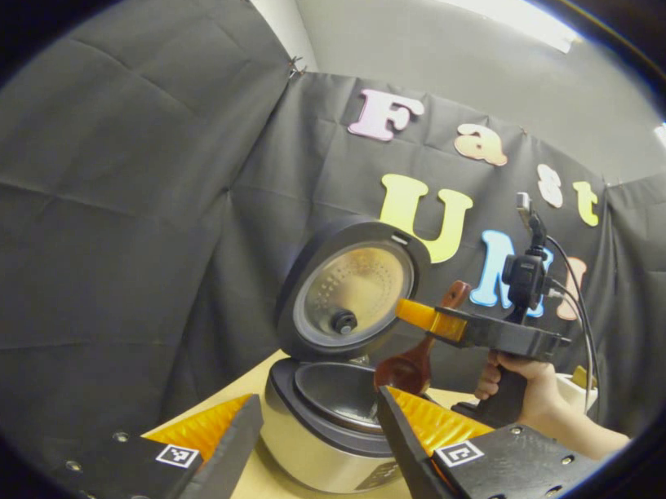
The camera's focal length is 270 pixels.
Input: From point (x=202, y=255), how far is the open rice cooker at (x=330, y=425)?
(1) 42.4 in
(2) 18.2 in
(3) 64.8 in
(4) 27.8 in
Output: (4)
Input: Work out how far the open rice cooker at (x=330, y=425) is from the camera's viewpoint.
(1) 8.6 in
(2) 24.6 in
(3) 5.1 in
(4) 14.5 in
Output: (1)
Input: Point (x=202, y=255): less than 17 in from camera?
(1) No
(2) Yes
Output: (1)
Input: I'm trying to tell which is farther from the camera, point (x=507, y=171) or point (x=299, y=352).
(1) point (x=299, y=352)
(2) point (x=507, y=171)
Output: (2)
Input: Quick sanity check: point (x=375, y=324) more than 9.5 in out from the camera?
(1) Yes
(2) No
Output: (1)
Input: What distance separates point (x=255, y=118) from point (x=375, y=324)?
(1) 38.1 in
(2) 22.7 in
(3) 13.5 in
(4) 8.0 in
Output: (1)
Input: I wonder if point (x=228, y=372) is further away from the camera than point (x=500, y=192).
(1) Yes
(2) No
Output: (2)
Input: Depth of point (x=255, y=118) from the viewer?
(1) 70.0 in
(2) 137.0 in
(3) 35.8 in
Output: (3)
